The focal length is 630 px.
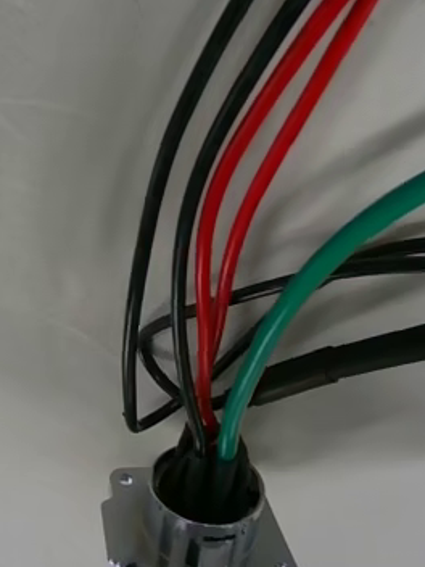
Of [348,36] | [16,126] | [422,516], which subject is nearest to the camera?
[348,36]

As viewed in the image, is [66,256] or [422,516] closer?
[66,256]

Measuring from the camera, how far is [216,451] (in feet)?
0.352

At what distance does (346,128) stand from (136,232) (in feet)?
0.126

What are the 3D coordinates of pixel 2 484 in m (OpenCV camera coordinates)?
(-0.057, 0.054, 0.174)

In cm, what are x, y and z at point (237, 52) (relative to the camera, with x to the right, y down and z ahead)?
(0.3, -2.9, 7.8)

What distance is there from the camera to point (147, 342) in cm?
11.7

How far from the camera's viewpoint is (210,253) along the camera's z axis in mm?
90

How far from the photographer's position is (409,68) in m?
0.074

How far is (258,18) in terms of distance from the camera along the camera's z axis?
74 millimetres

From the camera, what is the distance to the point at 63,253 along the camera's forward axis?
0.109 meters

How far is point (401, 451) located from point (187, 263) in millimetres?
64

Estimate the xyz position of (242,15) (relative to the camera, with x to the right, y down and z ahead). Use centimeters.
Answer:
(0.3, -3.1, 7.1)

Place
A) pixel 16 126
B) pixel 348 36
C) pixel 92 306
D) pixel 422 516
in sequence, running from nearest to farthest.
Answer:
pixel 348 36 → pixel 16 126 → pixel 92 306 → pixel 422 516

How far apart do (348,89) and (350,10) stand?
1.2cm

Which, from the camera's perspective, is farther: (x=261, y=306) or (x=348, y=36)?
(x=261, y=306)

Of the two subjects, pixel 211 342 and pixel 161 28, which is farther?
pixel 211 342

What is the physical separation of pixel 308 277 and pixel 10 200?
0.052 metres

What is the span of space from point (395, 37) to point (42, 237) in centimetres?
6.5

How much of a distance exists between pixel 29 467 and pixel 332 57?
0.133 meters

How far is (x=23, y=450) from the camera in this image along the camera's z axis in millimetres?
158

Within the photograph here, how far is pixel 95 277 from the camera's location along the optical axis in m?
0.111

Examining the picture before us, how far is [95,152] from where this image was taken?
0.305ft
